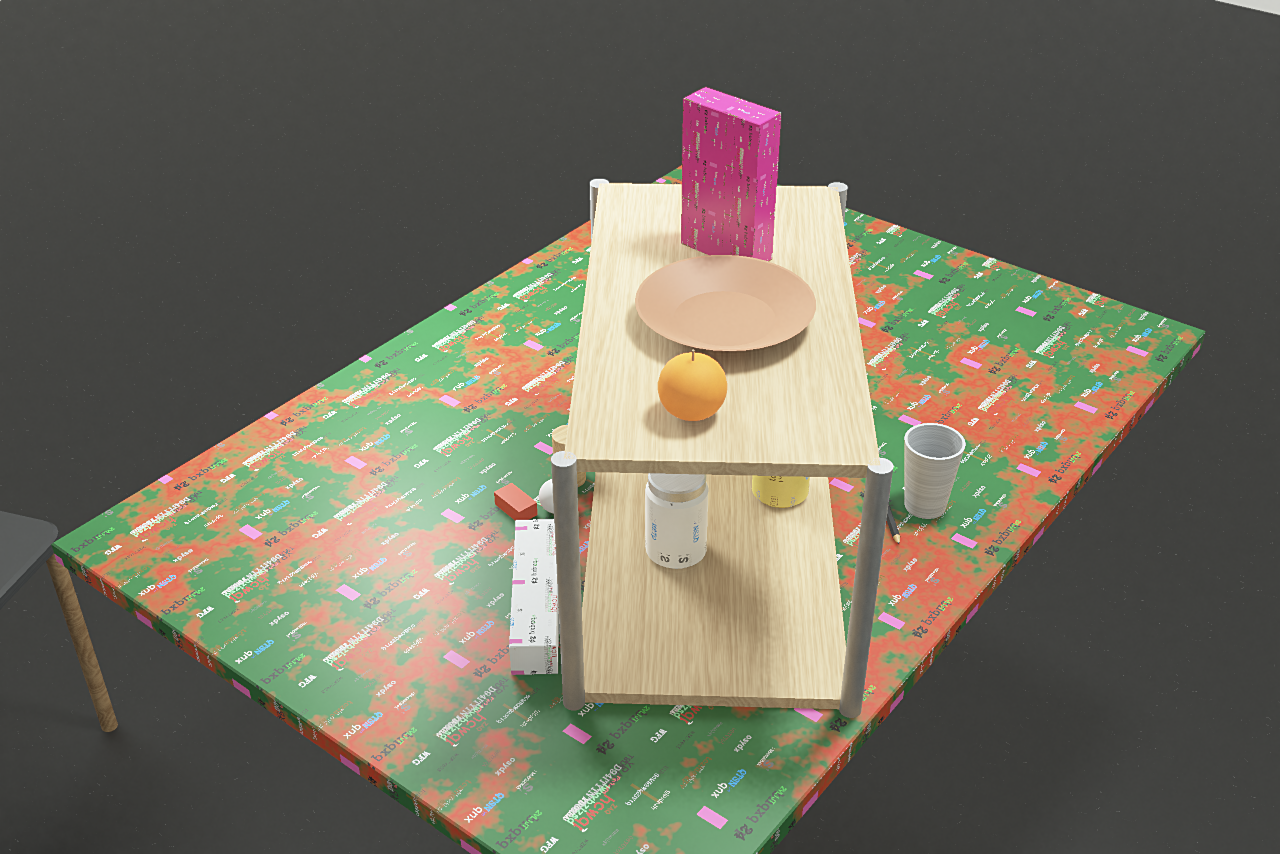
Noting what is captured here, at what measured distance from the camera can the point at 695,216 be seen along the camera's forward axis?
150.8 centimetres

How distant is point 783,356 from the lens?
1371 millimetres

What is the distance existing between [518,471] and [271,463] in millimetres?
297

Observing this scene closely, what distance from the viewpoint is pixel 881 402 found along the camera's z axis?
6.007 feet

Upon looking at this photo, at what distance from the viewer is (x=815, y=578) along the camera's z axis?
1550mm

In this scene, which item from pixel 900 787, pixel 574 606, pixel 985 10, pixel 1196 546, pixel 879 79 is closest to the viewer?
pixel 574 606

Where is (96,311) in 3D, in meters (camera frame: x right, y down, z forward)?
(-1.395, -0.296, 3.719)

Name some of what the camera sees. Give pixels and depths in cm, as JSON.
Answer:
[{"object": "cup", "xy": [931, 468], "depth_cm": 159.6}, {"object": "plate", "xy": [725, 302], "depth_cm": 144.0}]

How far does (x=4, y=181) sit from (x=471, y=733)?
11.563 feet

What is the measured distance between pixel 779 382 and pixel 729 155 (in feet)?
0.83

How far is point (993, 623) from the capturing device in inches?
110.53

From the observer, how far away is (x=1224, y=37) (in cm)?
516.1

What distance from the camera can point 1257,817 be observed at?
2.44m

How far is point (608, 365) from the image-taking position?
1.36m

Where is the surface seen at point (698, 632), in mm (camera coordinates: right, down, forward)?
(60, 211, 1486)

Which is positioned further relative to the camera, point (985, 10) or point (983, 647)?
point (985, 10)

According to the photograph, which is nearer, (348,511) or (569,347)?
(348,511)

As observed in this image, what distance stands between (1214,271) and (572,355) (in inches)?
100.59
